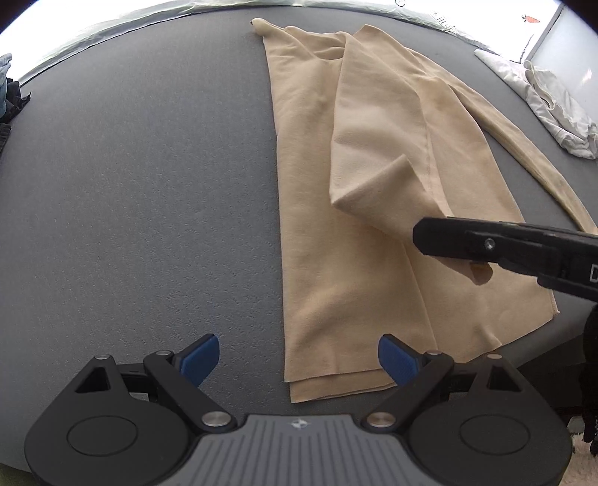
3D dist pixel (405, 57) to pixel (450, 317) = 400 mm
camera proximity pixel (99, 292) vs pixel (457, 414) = pixel (457, 414)
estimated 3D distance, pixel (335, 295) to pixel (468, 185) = 201 mm
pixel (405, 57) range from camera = 321 mm
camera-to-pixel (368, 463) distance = 46 mm
